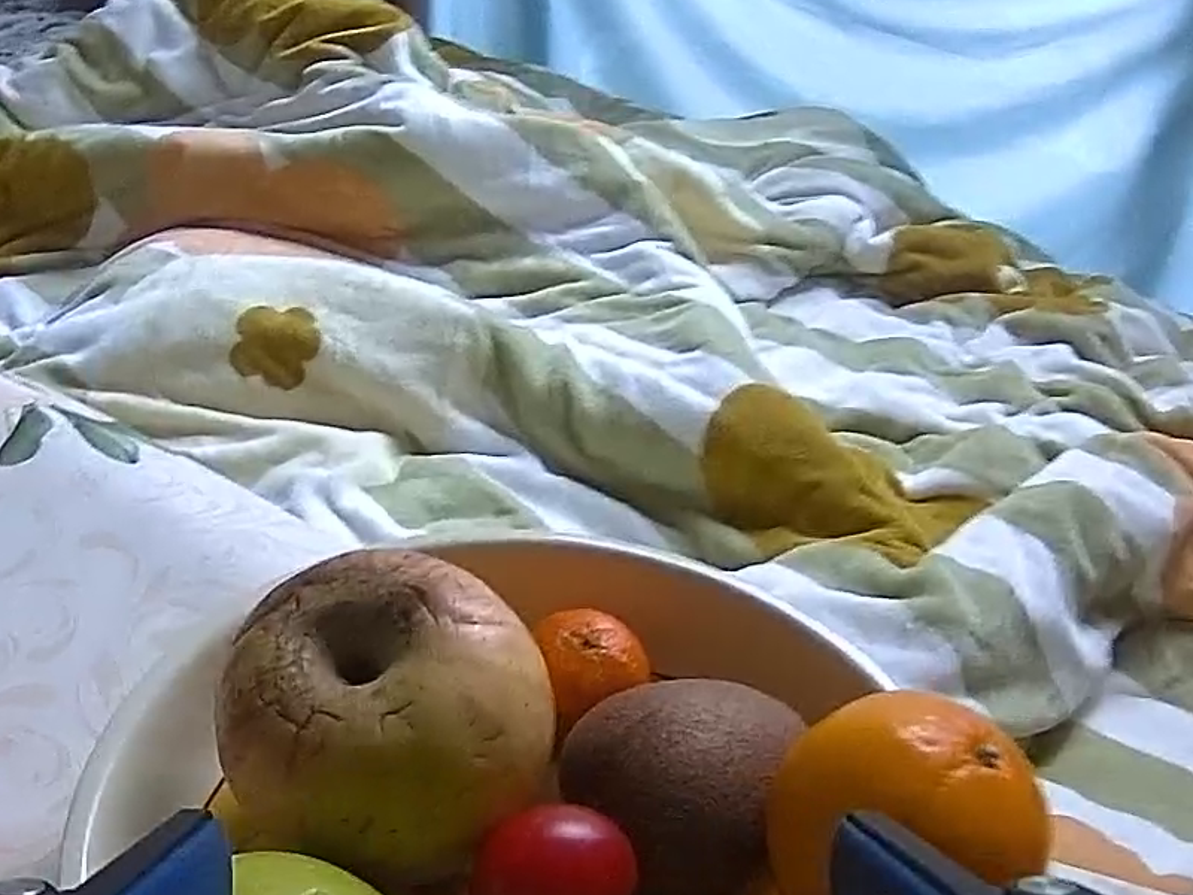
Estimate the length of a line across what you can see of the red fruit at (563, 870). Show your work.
Actual size ≈ 3.1 cm
Opposite edges: (471, 872), (637, 869)
Size in pixels = √((637 − 471)² + (872 − 869)²) = 166 px
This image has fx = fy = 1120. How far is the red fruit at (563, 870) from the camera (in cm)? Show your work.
Distance = focal length × actual size / size in pixels = 1120 × 3.1 / 166 = 20.9 cm
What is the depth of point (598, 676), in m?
0.26
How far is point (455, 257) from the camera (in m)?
0.86
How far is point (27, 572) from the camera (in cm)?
31.6
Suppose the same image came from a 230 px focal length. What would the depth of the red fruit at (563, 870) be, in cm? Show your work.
Distance = focal length × actual size / size in pixels = 230 × 3.1 / 166 = 4.3 cm
